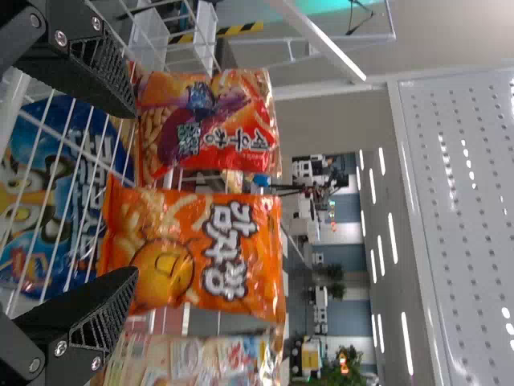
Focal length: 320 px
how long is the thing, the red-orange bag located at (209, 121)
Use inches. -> 7.4 in
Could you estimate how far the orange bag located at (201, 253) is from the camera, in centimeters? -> 34.9 cm
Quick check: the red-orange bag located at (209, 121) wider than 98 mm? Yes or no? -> yes
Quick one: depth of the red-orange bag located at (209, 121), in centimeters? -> 40.8 cm
